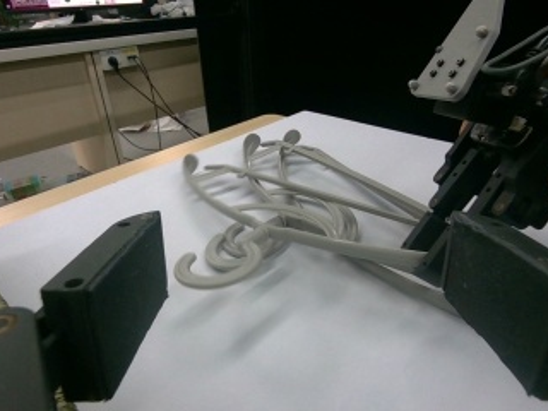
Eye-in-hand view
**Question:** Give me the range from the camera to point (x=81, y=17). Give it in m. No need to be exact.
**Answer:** roughly 1.55 meters

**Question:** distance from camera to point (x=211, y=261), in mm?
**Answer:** roughly 323 millimeters

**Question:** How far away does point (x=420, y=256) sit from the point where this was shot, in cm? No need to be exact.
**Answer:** roughly 26 centimeters

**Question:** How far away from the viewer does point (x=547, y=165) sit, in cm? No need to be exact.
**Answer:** roughly 21 centimeters

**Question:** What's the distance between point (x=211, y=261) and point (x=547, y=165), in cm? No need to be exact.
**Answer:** roughly 25 centimeters

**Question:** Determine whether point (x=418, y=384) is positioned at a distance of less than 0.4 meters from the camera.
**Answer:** yes

